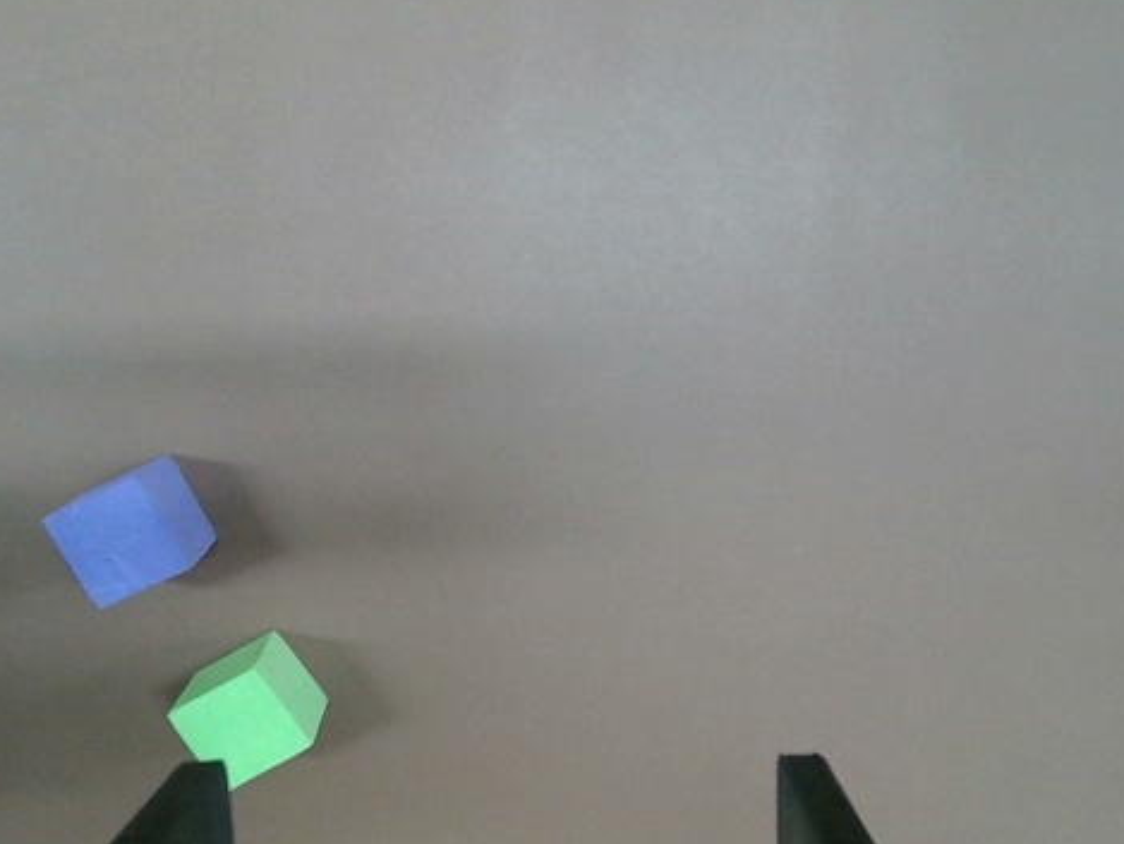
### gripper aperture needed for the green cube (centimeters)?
8 cm.

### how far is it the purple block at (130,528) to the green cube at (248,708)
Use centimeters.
12 cm.

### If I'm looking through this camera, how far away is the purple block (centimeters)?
51 cm.

